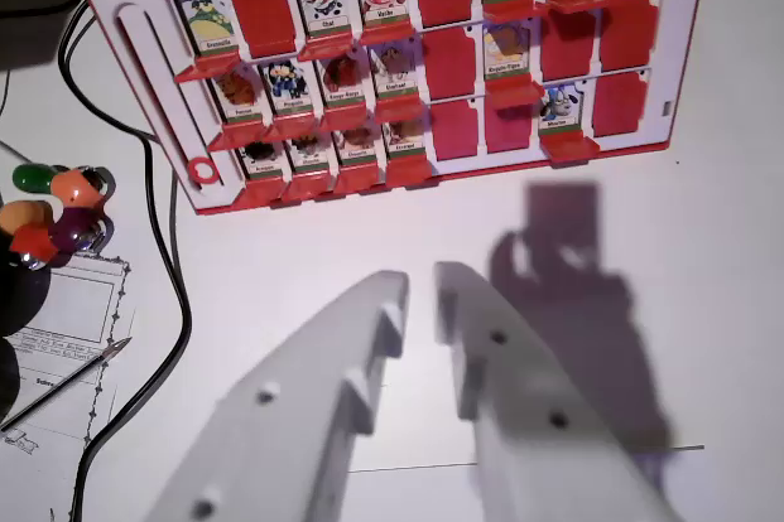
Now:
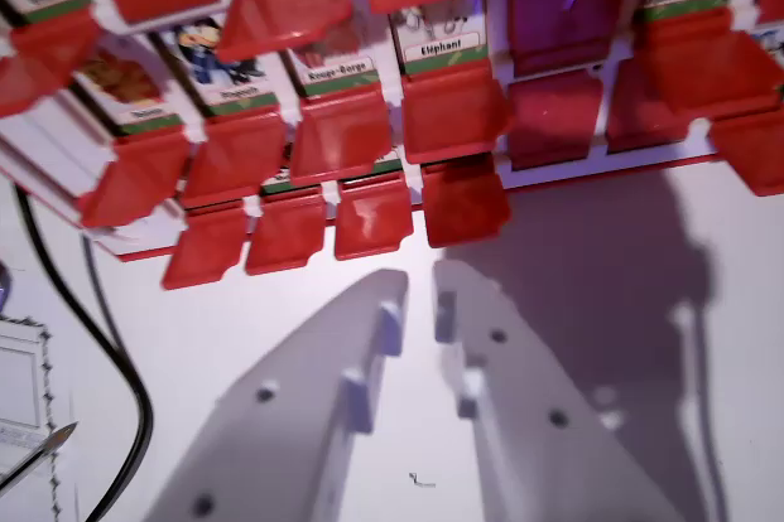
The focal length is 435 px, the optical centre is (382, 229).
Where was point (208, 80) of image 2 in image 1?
[279, 94]
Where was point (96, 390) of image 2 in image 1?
[153, 310]
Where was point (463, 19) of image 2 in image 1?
[406, 72]
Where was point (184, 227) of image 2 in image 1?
[244, 187]
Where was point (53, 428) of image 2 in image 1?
[111, 342]
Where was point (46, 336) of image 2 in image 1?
[127, 270]
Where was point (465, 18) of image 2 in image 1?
[406, 72]
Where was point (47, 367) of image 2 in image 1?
[121, 293]
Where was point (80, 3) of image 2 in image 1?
[231, 48]
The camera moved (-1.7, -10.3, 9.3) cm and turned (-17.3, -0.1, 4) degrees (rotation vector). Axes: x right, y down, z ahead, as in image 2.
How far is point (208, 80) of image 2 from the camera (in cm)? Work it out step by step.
Same point in image 1: (279, 94)
Lens distortion: small
Without the rotation = (279, 94) rotated by (17.3, 0.1, -4) degrees = (248, -61)
Shift in y = -61 - 80 = -141 px
Pixels from centre = -61 - 229 = -290 px
Depth = (focal length * move down - pixels from centre * move ahead) / shift = (435 * (-10.3) - (-290) * 9.3) / (-141) = (-4480.5 - (-2697)) / (-141) = -1783.5 / (-141) = 12.6 cm
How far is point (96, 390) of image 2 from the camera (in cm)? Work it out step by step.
Same point in image 1: (153, 310)
Lens distortion: small
Without the rotation = (153, 310) rotated by (17.3, 0.1, -4) degrees = (159, 193)
Shift in y = 193 - 390 = -197 px
Pixels from centre = 193 - 229 = -36 px
Depth = (focal length * move down - pixels from centre * move ahead) / shift = (435 * (-10.3) - (-36) * 9.3) / (-197) = (-4480.5 - (-334.8)) / (-197) = -4145.7 / (-197) = 21.0 cm
